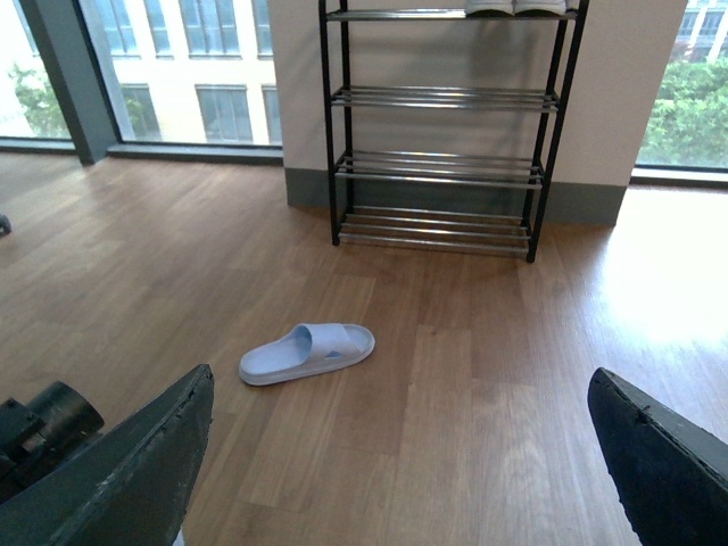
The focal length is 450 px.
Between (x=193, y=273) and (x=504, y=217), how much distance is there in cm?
87.6

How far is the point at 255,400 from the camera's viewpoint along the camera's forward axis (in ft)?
2.495

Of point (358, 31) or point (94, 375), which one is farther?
point (358, 31)

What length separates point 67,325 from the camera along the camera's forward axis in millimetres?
927

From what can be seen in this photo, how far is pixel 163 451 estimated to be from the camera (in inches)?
3.03

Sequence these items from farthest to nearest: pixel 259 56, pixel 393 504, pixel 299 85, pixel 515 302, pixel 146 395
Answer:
pixel 259 56 > pixel 299 85 > pixel 515 302 > pixel 146 395 > pixel 393 504

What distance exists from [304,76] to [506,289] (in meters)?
0.783

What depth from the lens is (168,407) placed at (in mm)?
81

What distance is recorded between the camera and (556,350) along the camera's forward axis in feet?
2.761

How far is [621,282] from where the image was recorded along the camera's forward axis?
3.402ft

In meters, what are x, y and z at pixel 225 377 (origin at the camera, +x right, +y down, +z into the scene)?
(-0.247, 0.175, 0.805)

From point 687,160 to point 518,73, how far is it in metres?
0.868

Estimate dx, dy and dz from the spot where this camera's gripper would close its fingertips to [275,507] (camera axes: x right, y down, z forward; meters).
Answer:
(-0.127, 0.287, 0.508)

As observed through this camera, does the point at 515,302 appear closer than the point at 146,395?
No

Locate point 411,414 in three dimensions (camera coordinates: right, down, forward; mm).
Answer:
(75, 219, 730)

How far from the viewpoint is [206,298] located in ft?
3.284

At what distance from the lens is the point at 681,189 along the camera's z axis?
1497 mm

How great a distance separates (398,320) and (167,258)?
62.6 centimetres

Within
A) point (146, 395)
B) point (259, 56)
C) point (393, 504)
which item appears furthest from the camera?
point (259, 56)

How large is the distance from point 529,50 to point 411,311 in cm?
69.4

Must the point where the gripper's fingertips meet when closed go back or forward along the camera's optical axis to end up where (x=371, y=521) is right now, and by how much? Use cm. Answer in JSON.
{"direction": "forward", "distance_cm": 48.8}

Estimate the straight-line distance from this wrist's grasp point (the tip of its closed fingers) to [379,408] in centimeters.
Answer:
66.8

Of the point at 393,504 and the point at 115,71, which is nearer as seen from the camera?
the point at 393,504

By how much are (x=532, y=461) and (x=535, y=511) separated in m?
0.076

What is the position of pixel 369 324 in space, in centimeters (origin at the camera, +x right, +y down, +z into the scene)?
(1.0, 9.3, 91.6)

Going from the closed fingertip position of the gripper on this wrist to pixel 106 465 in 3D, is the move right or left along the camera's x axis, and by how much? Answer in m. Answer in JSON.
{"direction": "left", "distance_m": 0.047}

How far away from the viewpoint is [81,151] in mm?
1762
